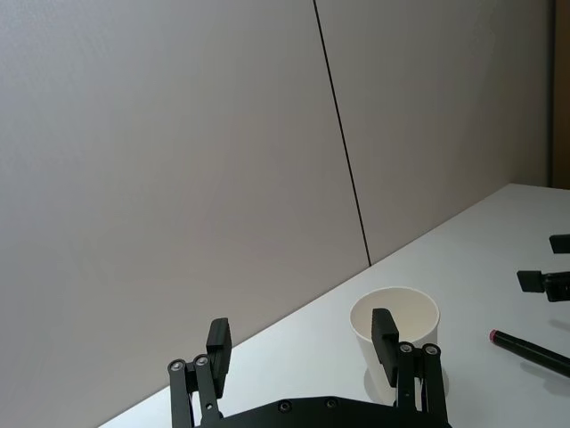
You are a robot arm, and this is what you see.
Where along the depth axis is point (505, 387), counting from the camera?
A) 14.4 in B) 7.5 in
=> A
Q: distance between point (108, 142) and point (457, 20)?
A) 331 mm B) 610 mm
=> B
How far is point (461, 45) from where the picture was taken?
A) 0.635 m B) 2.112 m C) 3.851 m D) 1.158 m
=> A
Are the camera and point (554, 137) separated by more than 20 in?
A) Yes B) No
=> A
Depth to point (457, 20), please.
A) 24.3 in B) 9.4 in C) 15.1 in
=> A
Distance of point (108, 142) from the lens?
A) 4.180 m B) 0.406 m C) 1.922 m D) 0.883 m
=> B
